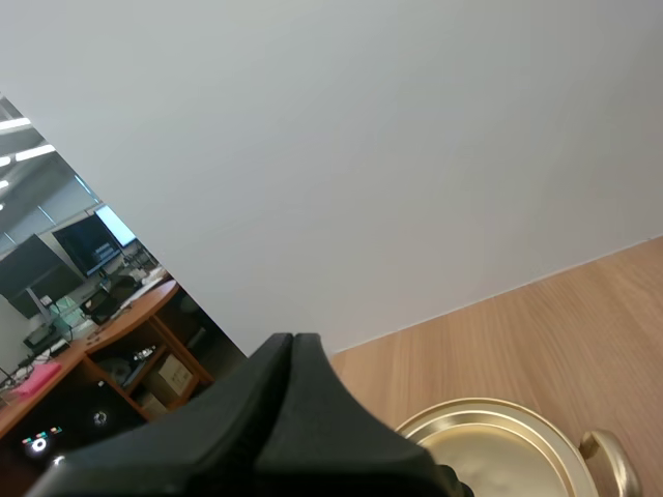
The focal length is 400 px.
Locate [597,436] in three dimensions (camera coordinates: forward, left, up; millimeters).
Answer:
(235, -152, -112)

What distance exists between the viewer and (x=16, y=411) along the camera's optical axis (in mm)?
1667

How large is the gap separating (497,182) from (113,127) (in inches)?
18.64

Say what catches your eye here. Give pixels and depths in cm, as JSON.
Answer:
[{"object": "lid", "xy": [487, 450], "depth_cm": 29.3}]

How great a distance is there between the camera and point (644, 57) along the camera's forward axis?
0.386 meters

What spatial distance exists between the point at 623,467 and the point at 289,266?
1.431 feet

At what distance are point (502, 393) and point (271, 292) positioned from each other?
1.126 ft

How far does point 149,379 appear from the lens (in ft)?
6.798

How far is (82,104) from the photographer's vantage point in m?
0.489

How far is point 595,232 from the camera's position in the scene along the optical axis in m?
0.477

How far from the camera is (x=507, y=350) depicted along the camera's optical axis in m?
0.450

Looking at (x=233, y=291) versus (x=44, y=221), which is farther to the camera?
(x=44, y=221)

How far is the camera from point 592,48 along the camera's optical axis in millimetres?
389

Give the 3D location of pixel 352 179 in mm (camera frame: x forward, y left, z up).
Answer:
(494, -17, 83)

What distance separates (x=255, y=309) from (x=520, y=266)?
0.387 metres

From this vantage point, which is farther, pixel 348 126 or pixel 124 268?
pixel 124 268

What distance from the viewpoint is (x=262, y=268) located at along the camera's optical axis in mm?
586
